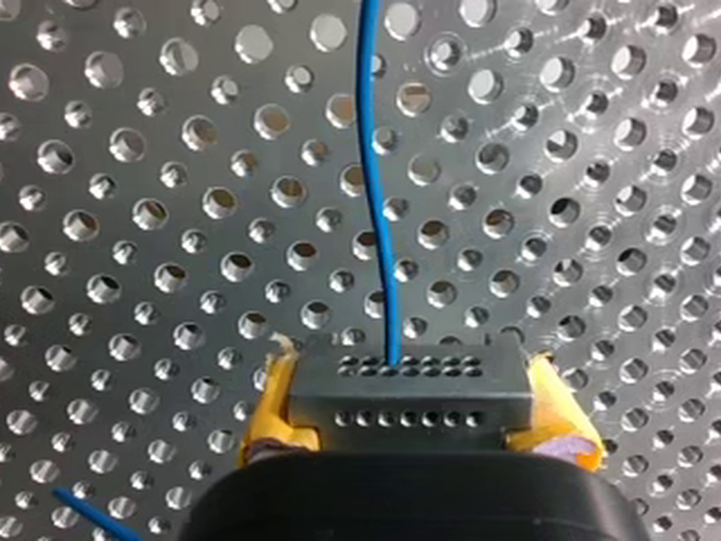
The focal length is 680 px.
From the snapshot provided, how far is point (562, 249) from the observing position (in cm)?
20.7

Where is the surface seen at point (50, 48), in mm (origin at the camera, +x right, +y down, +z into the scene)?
(-80, -57, 183)

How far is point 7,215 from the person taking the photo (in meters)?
0.199

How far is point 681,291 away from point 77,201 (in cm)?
18.5

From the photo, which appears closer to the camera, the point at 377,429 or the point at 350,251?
the point at 377,429

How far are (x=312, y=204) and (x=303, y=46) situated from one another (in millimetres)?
43

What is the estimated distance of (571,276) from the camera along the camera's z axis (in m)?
0.213

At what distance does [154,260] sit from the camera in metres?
0.205

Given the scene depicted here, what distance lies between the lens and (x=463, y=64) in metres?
0.186

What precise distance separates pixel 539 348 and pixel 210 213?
113 mm

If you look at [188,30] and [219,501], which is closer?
[219,501]

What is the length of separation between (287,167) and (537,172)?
0.073 m

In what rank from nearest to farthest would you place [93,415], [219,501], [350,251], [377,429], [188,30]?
[219,501] < [377,429] < [188,30] < [350,251] < [93,415]

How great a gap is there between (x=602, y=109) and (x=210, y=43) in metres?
0.110

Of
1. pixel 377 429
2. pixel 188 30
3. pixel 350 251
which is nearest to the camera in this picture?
pixel 377 429

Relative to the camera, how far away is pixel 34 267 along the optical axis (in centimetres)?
20.5

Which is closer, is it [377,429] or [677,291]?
[377,429]

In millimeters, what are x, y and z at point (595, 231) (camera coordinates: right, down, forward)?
(73, -12, 208)

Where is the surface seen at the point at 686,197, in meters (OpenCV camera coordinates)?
(0.099, -0.022, 0.203)

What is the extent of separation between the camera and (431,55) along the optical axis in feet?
0.607

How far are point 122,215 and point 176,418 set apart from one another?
0.071 meters

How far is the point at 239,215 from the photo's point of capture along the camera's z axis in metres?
0.201

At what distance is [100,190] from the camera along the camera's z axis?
0.198 metres
